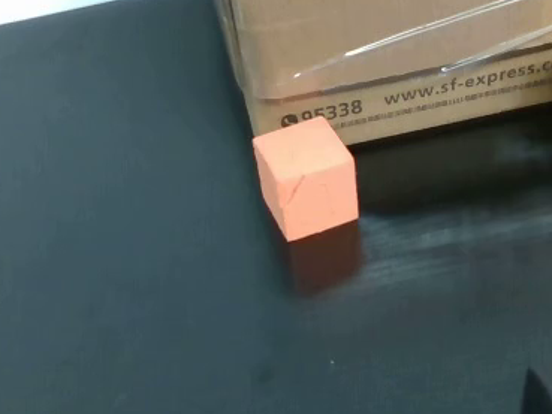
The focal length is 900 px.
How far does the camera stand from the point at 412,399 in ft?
1.104

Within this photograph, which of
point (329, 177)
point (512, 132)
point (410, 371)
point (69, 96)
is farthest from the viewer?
point (69, 96)

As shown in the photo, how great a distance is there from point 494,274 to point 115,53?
29.1 centimetres

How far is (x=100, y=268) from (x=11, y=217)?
6.9 cm

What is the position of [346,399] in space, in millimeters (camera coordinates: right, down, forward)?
(26, 72, 340)

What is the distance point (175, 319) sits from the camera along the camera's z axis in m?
0.382

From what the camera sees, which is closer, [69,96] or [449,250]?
[449,250]

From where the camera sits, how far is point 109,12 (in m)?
0.603

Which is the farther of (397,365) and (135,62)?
(135,62)

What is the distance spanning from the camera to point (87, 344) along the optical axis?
0.378 meters

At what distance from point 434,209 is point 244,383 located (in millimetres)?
123

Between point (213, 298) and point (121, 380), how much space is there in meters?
0.054

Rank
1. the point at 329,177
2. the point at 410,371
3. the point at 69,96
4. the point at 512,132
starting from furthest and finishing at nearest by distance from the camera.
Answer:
the point at 69,96 > the point at 512,132 > the point at 329,177 > the point at 410,371

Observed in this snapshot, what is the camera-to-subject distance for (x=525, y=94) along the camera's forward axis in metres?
0.444

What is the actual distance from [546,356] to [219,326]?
128 millimetres

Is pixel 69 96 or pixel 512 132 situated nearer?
pixel 512 132

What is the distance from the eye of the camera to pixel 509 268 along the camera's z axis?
379 mm

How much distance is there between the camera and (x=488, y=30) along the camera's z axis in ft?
1.346

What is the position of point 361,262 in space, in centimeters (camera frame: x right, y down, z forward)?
(3.7, 2.4, 39.3)

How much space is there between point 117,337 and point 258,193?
10.3cm

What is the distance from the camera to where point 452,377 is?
342 mm

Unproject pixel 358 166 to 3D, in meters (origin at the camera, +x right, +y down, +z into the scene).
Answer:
(0.040, -0.020, 0.442)

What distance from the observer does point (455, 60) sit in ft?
1.373
